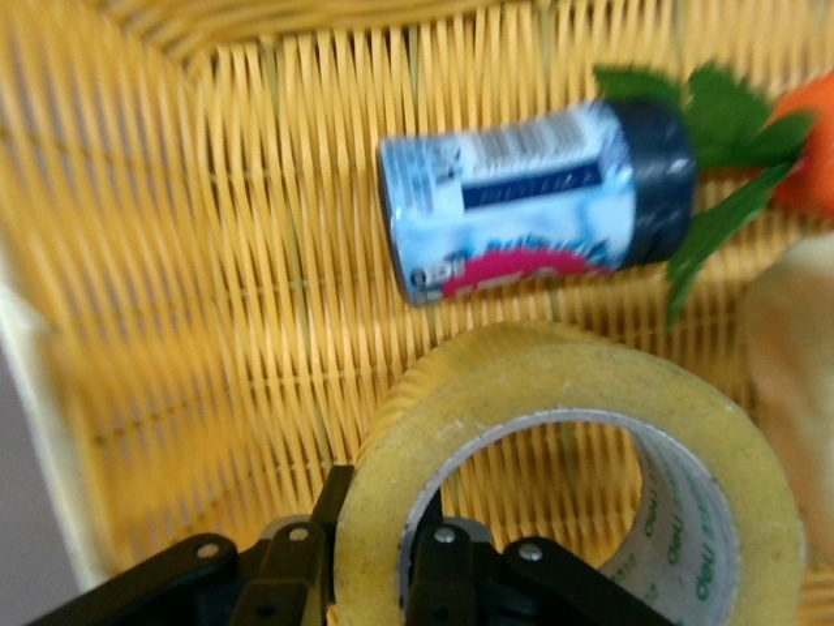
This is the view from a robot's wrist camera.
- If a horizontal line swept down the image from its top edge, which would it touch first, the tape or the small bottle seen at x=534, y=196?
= the small bottle
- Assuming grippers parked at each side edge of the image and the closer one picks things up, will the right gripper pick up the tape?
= yes
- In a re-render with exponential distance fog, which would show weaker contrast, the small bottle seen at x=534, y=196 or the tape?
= the tape
